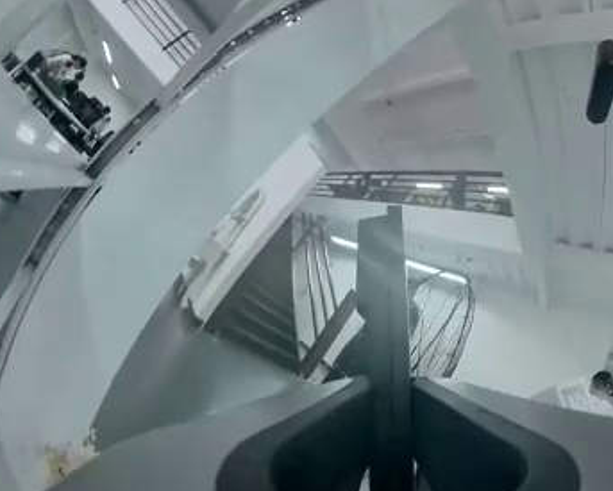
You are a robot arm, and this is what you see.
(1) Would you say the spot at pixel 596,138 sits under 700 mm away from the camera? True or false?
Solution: False.
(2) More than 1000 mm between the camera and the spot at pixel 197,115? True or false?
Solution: False.
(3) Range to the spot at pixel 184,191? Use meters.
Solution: Roughly 0.522 m.
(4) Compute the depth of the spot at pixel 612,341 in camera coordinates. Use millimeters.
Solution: Roughly 1669 mm.
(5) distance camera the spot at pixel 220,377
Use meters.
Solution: Roughly 2.500 m.
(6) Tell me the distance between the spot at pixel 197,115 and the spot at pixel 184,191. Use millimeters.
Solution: Roughly 147 mm.
